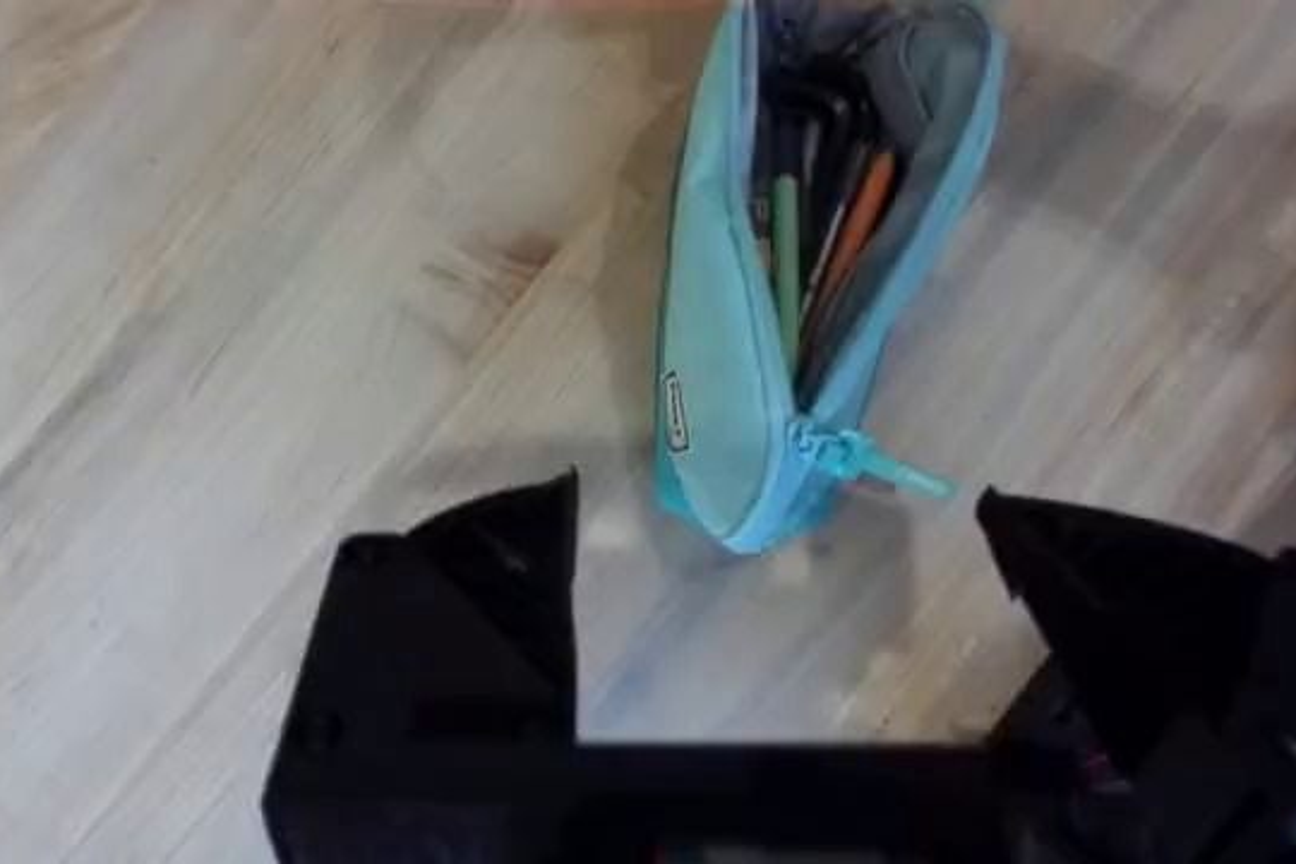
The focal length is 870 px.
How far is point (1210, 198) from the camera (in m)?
0.41
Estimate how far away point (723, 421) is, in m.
0.34
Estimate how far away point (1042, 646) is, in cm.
39.4
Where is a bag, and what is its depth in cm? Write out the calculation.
Pixel: (721, 361)
Edge pixels: (668, 253), (917, 285)
Size in pixels = √((917 − 668)² + (285 − 253)²) = 251 px
Actual size ≈ 9.5 cm
Distance = focal length × actual size ÷ size in pixels = 870 × 9.5 ÷ 251 = 32.9 cm
